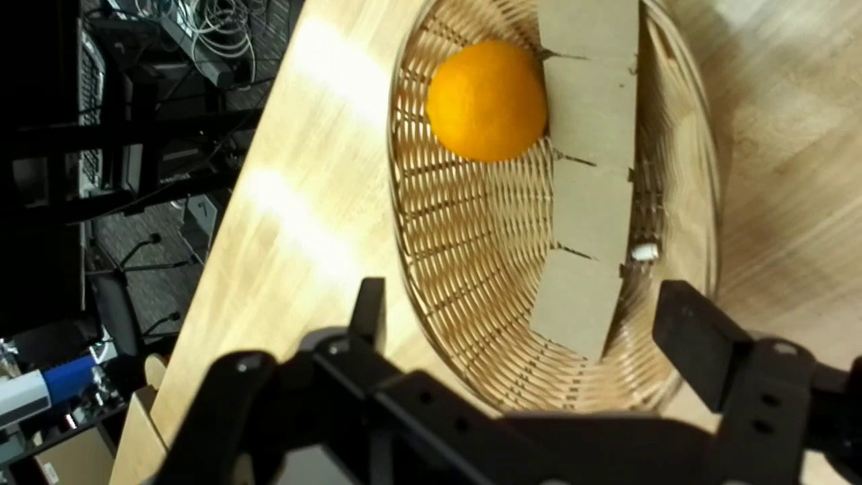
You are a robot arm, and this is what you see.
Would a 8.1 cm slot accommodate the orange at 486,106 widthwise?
Yes

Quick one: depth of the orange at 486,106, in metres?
0.232 m

